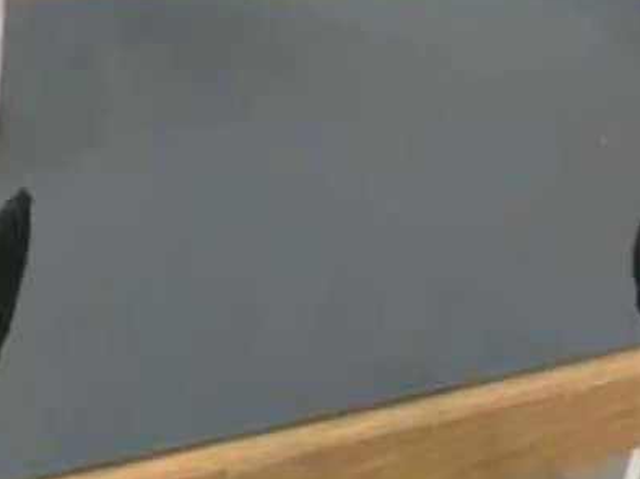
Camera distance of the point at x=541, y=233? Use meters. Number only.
0.306
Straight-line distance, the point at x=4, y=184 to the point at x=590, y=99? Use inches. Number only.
11.4
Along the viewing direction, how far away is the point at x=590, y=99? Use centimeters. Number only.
41.9
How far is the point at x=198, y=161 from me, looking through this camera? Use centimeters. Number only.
33.4
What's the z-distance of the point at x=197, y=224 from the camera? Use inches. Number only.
11.5
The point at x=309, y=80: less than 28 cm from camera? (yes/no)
no
